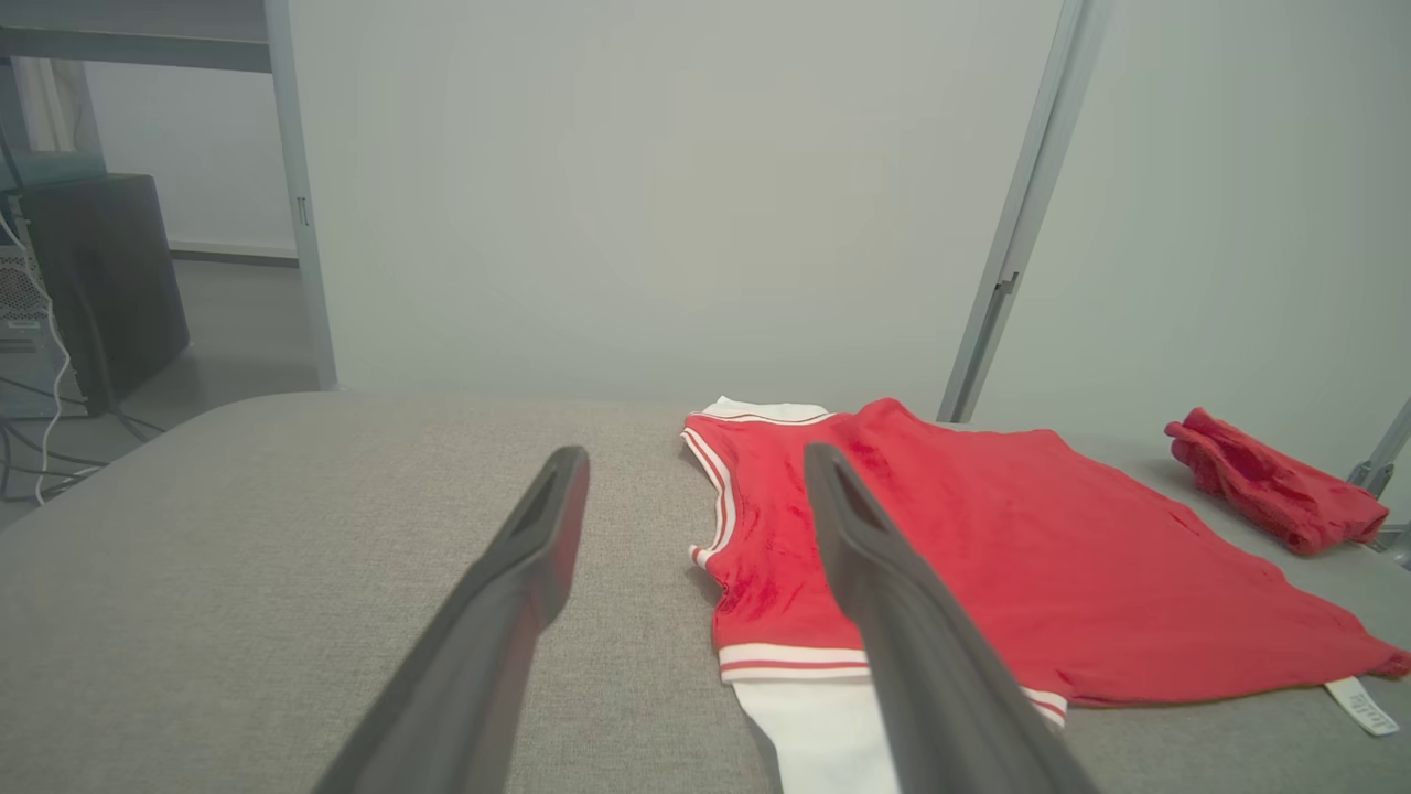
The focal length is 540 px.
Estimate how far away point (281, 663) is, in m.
0.226
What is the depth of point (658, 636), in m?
0.261
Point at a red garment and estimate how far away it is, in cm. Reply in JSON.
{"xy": [1301, 503], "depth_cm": 40.2}
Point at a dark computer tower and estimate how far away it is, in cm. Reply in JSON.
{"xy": [129, 299], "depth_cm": 118.6}
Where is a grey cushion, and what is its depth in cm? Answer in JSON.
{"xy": [227, 582], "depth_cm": 26.2}
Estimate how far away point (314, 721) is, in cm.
20.8
